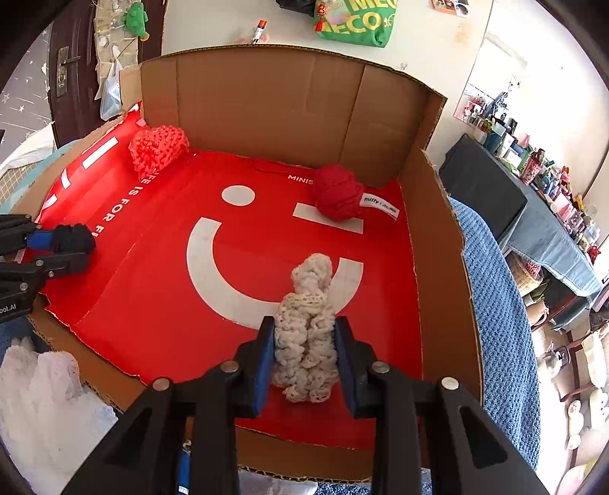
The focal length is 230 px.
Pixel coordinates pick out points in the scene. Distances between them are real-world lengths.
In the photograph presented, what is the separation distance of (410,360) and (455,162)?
1229mm

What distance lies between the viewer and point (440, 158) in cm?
104.0

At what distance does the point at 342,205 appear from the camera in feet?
0.621

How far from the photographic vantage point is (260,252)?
0.171 m

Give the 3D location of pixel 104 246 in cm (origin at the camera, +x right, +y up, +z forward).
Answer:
(-17.0, 1.5, 14.3)

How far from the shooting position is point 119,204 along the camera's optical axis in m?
0.176

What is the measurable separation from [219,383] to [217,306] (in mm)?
76

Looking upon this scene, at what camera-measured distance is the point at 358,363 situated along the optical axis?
3.15 inches

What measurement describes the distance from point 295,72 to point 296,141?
7.9 cm

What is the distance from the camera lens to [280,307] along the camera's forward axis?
0.115 metres

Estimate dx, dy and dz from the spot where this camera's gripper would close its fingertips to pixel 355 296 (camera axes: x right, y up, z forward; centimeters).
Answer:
(3.4, 1.4, 3.2)

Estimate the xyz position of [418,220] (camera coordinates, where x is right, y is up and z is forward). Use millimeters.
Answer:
(86, 34, 162)

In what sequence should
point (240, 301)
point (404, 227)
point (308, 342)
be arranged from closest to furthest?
point (308, 342), point (240, 301), point (404, 227)

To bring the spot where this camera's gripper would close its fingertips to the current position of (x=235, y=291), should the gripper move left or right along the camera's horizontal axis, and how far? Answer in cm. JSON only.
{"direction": "left", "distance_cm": 4.6}

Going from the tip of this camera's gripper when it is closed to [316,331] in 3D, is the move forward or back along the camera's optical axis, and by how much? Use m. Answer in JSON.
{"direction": "back", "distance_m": 0.020}

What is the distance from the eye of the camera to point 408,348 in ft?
0.390

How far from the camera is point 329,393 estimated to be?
102 mm

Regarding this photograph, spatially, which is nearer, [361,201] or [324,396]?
[324,396]

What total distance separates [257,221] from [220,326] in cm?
9.6

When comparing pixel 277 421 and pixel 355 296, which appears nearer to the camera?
pixel 277 421

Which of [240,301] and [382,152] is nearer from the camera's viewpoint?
[240,301]

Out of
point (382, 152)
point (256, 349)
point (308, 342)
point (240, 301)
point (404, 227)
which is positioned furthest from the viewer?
point (382, 152)

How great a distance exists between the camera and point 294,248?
180 mm

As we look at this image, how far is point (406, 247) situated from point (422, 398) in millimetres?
127

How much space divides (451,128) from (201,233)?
4.304 feet

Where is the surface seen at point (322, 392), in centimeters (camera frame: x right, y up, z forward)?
(0.9, -6.2, 10.1)

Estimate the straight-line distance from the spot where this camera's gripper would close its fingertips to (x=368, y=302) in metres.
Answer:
0.053
